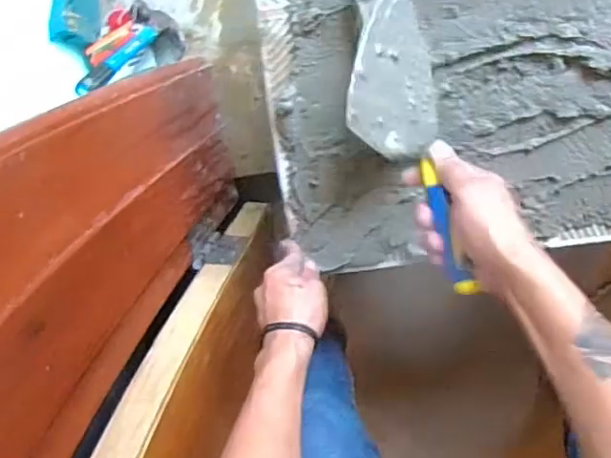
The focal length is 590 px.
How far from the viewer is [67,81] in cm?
77.0

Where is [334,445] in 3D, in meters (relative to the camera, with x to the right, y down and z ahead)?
(0.023, 0.232, 0.608)

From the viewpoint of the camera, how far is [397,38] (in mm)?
555

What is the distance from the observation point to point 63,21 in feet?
2.541

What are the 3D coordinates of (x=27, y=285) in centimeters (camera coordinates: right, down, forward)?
(-22.0, 4.0, 42.0)

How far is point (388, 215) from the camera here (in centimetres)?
65.1

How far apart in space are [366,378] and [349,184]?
0.850 metres

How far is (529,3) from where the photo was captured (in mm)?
536

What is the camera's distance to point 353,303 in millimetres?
1389

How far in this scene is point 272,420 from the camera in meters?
0.467

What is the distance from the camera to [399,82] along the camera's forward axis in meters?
0.559

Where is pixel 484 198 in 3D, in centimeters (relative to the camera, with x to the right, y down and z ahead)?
(13.9, -2.4, 44.3)

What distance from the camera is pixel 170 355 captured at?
0.610 m
